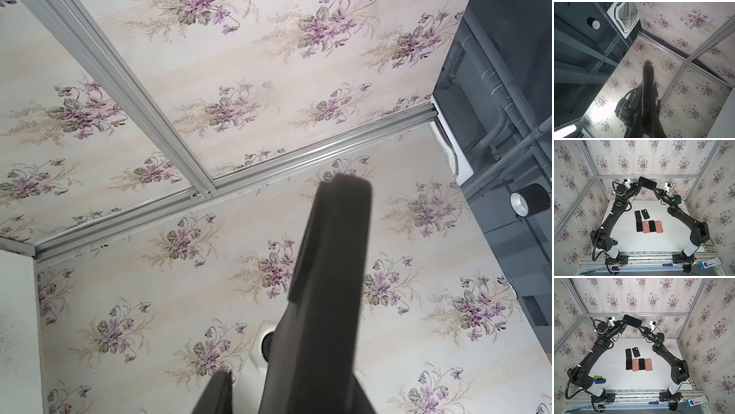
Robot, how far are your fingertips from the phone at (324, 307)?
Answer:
32 millimeters
